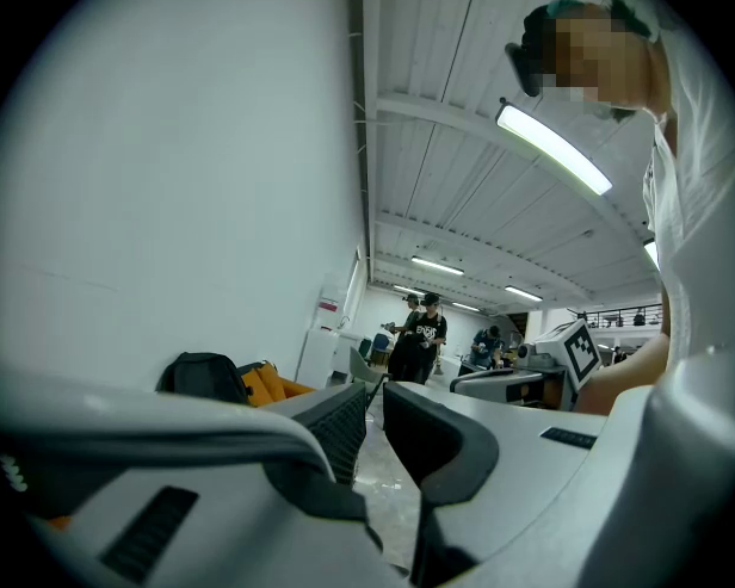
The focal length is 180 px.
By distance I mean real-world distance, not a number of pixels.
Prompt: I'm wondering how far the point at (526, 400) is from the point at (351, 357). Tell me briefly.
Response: Somewhere around 5 ft.

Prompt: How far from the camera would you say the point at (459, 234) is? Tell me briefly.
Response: I'd say 9 ft.

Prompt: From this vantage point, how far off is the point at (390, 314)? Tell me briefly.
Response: 13 ft from the camera.

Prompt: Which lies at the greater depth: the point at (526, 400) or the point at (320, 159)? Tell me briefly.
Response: The more distant is the point at (320, 159).

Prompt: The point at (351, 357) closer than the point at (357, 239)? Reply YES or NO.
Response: YES.

